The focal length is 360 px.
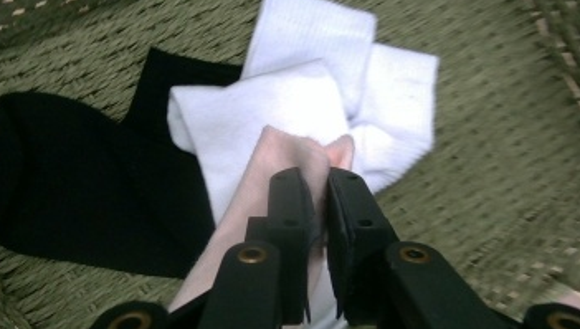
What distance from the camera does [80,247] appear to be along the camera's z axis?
6.88 inches

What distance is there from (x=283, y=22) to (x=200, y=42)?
0.05m

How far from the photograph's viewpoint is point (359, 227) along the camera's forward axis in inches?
3.08

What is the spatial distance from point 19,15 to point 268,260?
20.0cm

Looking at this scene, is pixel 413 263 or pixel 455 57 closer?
pixel 413 263

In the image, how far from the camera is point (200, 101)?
180 mm

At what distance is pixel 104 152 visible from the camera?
0.17 metres

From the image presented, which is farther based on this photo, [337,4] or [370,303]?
[337,4]

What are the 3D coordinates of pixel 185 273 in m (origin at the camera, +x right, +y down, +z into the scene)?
(-0.056, 0.058, 0.188)

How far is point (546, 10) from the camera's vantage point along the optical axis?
0.26m

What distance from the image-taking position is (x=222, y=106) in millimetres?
182

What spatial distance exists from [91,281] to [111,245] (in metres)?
0.02

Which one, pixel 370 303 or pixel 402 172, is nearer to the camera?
pixel 370 303

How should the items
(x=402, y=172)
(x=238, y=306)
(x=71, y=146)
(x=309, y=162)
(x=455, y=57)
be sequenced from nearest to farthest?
(x=238, y=306) < (x=309, y=162) < (x=71, y=146) < (x=402, y=172) < (x=455, y=57)

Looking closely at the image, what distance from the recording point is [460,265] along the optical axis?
0.755 feet

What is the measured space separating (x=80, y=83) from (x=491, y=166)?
26.1 cm

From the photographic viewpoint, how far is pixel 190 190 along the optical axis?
18.5 centimetres

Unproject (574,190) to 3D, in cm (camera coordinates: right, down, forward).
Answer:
(19.3, 1.8, 24.7)

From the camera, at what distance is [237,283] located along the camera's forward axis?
0.204ft

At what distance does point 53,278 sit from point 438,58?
0.872 ft

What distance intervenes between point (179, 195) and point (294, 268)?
11.9 centimetres

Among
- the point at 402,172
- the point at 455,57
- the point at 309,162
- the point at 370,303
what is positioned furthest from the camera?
the point at 455,57

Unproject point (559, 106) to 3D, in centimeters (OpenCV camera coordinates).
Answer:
(19.5, -4.2, 26.6)
